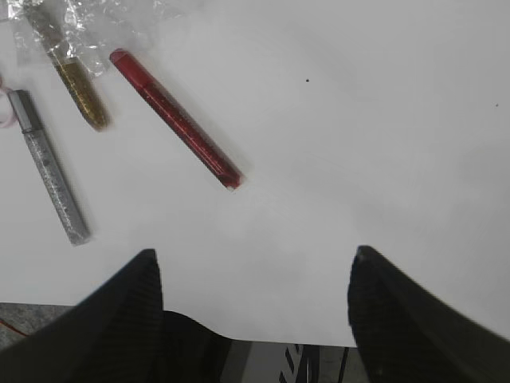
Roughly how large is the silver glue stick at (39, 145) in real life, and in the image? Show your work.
Real size ≈ 12.9 cm
Endpoints: (15, 90), (82, 243)
Size in the image = √((82 − 15)² + (243 − 90)²) = 167 px
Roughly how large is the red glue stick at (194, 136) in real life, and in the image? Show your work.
Real size ≈ 13.0 cm
Endpoints: (114, 50), (239, 185)
Size in the image = √((239 − 114)² + (185 − 50)²) = 184 px
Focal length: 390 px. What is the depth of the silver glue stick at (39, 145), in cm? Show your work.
Distance from the camera = focal length × real size / size in the image = 390 × 12.9 / 167 = 30.1 cm
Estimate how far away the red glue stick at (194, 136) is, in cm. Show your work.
Distance from the camera = focal length × real size / size in the image = 390 × 13.0 / 184 = 27.6 cm
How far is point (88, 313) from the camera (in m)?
0.08
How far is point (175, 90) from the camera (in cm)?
28.8
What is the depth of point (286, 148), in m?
0.28
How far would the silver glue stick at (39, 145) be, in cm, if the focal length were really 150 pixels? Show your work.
Distance from the camera = focal length × real size / size in the image = 150 × 12.9 / 167 = 11.6 cm
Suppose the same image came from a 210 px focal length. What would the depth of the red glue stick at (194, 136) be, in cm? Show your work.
Distance from the camera = focal length × real size / size in the image = 210 × 13.0 / 184 = 14.8 cm
